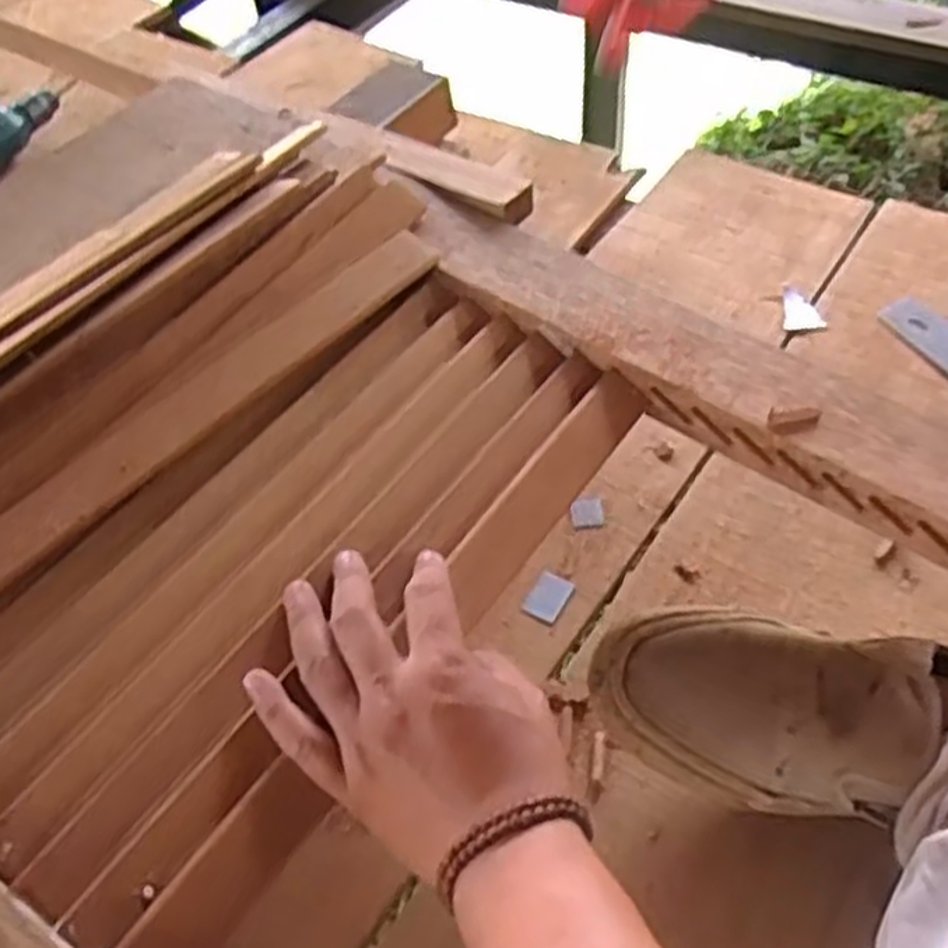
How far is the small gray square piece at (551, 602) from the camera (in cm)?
63.9
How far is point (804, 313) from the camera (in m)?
0.792
